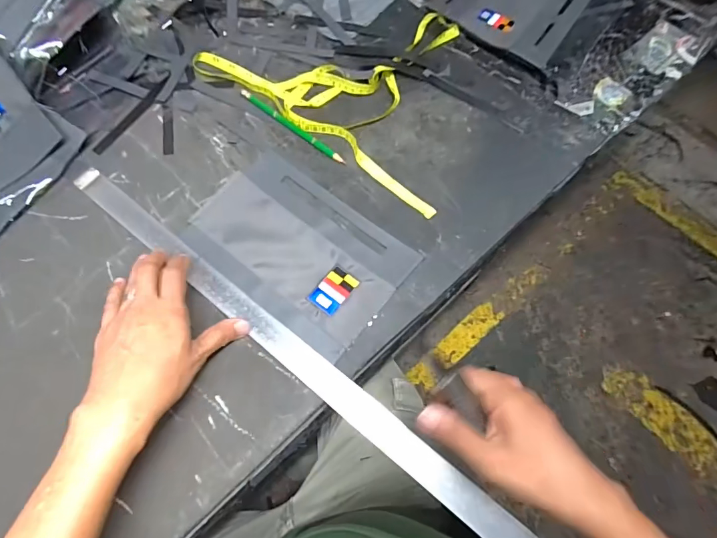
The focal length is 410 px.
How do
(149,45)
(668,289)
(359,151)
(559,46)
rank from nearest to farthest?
1. (359,151)
2. (149,45)
3. (559,46)
4. (668,289)

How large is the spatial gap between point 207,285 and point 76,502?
0.220m

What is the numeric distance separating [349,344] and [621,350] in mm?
1369

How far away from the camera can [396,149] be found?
513 mm

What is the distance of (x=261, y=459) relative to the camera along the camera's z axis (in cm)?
34.8

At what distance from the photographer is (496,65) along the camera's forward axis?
1.929 feet

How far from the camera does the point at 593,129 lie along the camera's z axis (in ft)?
1.871

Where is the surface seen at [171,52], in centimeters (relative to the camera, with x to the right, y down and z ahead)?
(-25.3, -28.7, 55.1)

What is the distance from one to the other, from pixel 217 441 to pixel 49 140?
0.389 metres

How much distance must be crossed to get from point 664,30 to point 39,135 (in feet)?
2.782

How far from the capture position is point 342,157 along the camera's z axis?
49.5 cm

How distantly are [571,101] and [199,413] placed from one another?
0.592 m

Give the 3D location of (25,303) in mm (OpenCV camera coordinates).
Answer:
(-347, 36, 387)

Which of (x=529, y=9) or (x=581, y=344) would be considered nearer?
(x=529, y=9)

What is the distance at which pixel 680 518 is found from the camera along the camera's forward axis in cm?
123.0

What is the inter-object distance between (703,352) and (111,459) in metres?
1.785

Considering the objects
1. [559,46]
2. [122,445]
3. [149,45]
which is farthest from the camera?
[559,46]

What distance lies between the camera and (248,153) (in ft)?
1.609

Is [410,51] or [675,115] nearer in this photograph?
[410,51]

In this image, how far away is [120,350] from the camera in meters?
0.299

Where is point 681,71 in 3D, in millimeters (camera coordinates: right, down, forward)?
(430, -262, 642)

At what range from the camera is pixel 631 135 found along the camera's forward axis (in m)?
1.773

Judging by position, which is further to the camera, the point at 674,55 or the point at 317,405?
the point at 674,55
